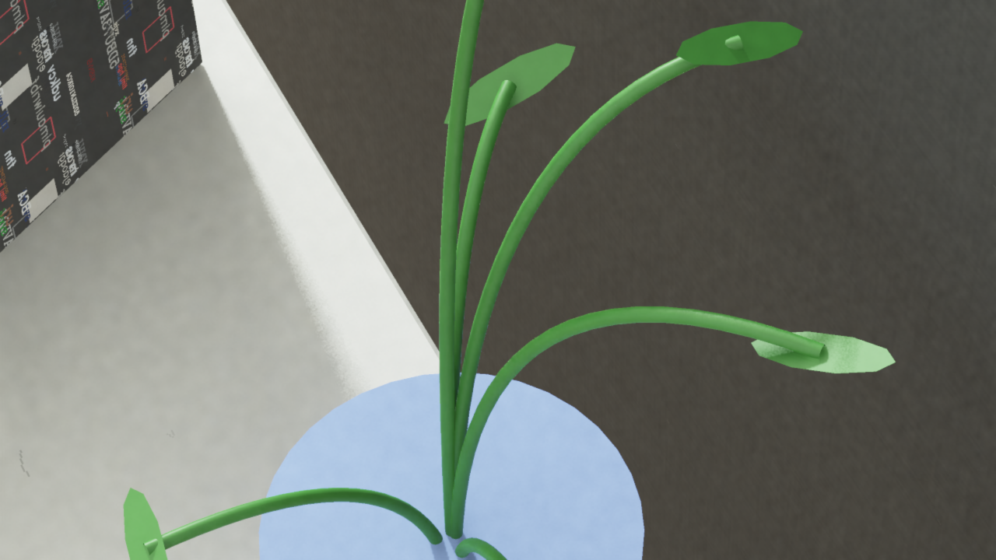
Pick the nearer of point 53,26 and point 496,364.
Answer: point 53,26
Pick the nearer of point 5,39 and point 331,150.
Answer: point 5,39
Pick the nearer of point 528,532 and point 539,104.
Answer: point 528,532
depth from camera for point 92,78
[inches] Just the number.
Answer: 41.6
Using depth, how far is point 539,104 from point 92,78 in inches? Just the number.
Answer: 13.4
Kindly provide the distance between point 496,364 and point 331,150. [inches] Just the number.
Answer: 8.7
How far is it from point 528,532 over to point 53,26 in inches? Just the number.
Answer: 10.3
